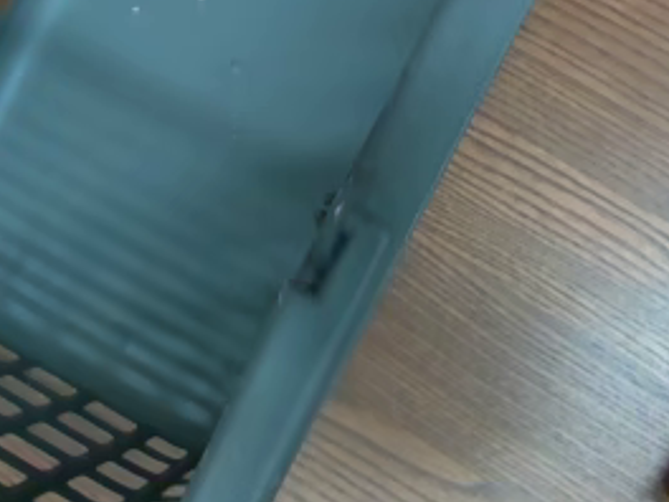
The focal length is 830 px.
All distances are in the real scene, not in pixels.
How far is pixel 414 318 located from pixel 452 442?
0.07 meters

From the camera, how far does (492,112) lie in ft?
1.42

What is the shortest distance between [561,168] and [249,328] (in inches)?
7.31

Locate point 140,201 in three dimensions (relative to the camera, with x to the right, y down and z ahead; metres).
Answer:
(-0.106, -0.027, 0.465)

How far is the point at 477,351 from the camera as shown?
0.43 meters

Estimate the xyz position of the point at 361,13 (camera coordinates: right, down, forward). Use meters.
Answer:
(0.015, -0.127, 0.450)

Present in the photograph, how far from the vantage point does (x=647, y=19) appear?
42.2 cm

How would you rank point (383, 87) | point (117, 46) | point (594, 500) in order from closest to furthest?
point (594, 500)
point (383, 87)
point (117, 46)

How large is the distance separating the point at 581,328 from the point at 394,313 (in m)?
0.10

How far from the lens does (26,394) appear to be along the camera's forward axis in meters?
0.42

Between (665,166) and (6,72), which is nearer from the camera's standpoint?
(665,166)

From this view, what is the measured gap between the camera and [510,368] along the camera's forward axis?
16.59 inches

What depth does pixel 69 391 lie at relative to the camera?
444mm

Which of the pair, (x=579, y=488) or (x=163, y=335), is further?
(x=163, y=335)

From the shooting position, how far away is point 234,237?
45.3cm

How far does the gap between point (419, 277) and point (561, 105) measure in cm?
11.7

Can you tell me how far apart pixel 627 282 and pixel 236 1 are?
0.26 m

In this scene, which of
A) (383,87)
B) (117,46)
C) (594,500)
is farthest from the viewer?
(117,46)

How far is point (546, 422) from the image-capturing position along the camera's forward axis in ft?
1.36

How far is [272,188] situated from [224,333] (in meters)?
0.08

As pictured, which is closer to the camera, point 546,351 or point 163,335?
point 546,351

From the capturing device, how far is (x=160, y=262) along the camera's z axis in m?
0.46

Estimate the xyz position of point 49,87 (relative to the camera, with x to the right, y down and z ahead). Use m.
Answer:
(-0.160, -0.091, 0.481)
